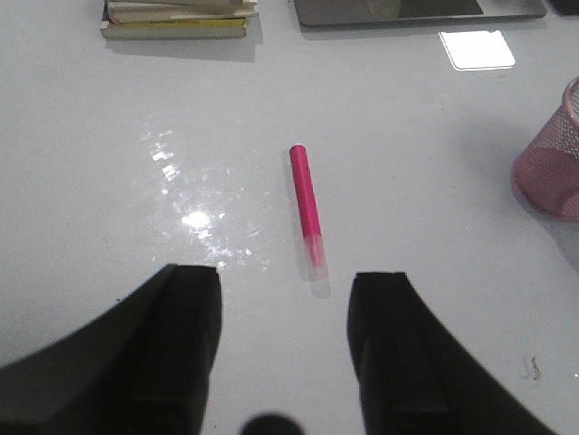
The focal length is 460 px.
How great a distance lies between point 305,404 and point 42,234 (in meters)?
0.244

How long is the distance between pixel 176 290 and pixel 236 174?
12.47 inches

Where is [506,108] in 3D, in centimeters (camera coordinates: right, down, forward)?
(22.4, -11.3, 47.5)

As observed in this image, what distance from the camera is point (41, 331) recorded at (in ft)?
1.112

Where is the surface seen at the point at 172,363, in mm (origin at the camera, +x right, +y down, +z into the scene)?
(-21, 27, 86)

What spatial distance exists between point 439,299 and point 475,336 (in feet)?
0.118

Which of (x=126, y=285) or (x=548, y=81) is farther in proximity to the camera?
(x=548, y=81)

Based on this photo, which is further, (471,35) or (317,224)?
(471,35)

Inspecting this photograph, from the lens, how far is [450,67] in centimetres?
50.2

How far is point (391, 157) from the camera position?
1.431 feet

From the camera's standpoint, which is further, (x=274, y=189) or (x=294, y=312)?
(x=274, y=189)

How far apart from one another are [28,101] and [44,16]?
0.129 metres

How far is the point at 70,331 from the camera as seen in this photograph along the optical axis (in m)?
0.340

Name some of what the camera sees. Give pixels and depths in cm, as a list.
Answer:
- hot pink marker (306,202): 39.1 cm

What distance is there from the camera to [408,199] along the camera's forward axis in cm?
41.4

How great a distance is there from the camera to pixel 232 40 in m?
0.507

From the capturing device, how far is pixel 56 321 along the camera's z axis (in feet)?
1.127

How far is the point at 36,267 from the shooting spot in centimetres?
36.3
